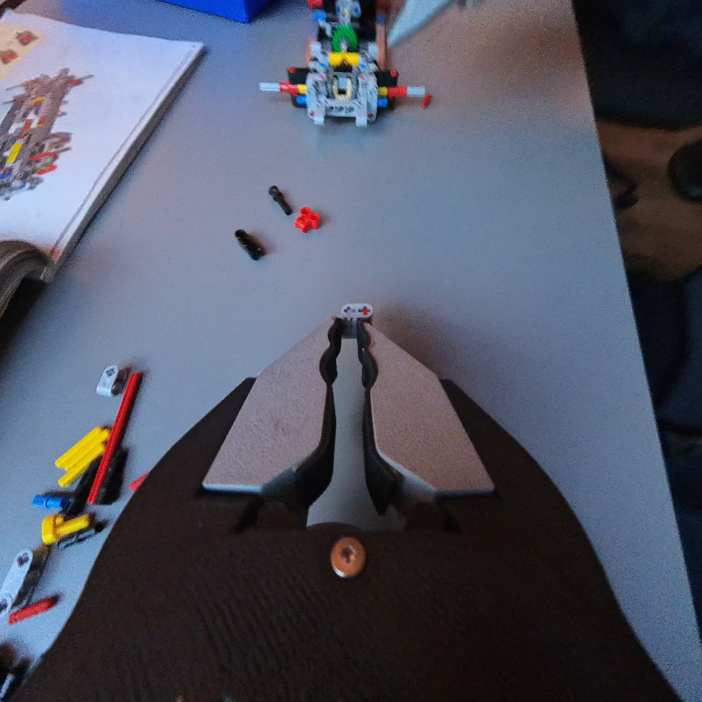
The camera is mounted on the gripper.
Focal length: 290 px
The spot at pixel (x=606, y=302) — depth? 189 mm
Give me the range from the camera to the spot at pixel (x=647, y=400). 165 mm
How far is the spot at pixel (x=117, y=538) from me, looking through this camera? 56 mm
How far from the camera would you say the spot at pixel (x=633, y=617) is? 129 mm
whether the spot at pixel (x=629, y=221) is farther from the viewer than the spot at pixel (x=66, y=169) yes
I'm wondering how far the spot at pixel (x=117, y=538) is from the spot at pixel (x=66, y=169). 282 mm
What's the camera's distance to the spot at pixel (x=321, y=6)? 312 mm
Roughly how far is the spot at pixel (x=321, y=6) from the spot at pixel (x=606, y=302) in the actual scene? 405 mm
